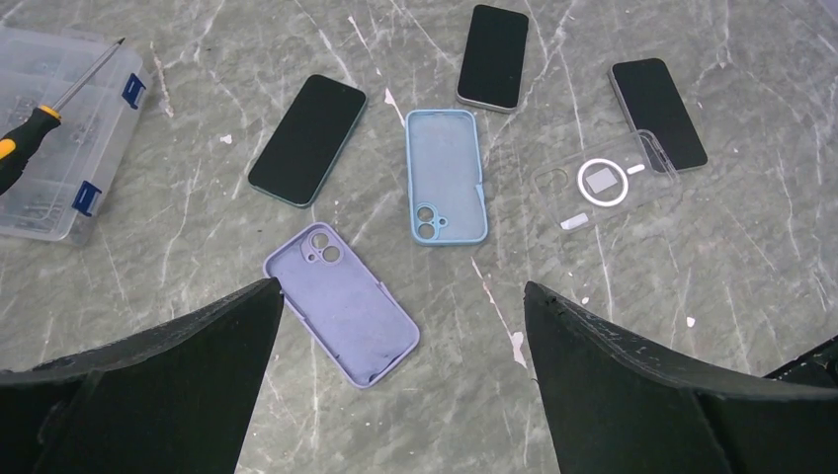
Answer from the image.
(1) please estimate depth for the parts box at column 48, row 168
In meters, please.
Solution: It's about 0.376 meters away.
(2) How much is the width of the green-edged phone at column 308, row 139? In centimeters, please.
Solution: 7.1 centimeters wide.
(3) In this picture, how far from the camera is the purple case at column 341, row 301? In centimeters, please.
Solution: It's roughly 39.5 centimeters from the lens.
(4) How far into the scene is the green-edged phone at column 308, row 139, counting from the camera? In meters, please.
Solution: It's roughly 0.442 meters from the lens.
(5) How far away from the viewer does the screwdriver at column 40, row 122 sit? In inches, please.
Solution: About 14.5 inches.
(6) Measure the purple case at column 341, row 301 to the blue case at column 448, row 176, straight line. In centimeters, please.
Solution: About 16.7 centimeters, straight-line.
